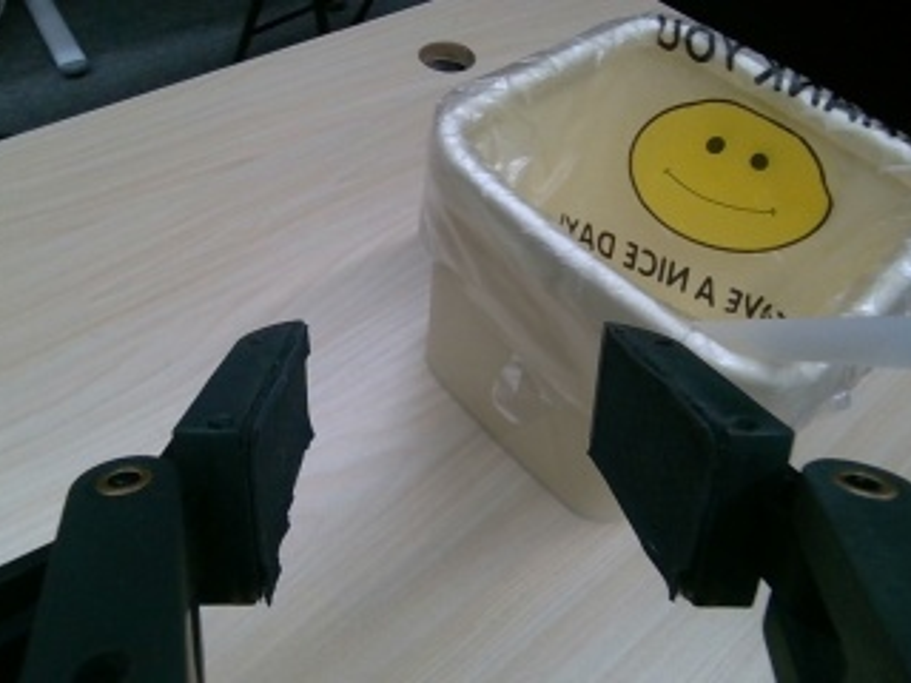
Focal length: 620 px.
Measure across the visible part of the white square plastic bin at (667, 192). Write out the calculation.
True span ≈ 16.5 cm
Edges: (479, 81), (829, 399)
Span in pixels = √((829 - 479)² + (399 - 81)²) = 473 px
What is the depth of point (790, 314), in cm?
29.5
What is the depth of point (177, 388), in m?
0.329
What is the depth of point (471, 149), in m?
0.225
